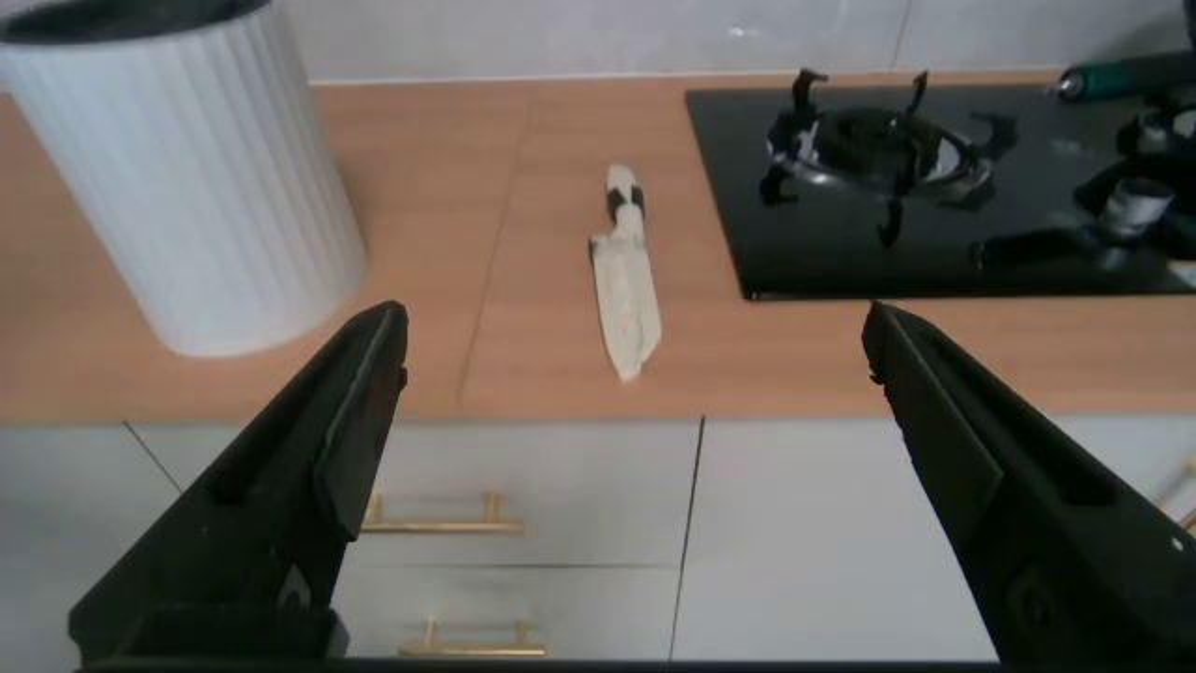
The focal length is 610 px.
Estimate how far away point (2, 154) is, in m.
0.703
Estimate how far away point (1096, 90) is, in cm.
54.7
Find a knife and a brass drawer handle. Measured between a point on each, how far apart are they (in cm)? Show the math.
Knife: pixel (628, 309), depth ~ 43.8 cm
Brass drawer handle: pixel (441, 524), depth ~ 47.6 cm
Difference across the image ~ 22.1 cm
Depth difference = 47.6 - 43.8 = 3.8 cm
Distance = sqrt(difference across the image**2 + depth difference**2) = sqrt(22.1**2 + 3.8**2) = 22.4 cm
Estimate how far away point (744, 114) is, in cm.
72.2
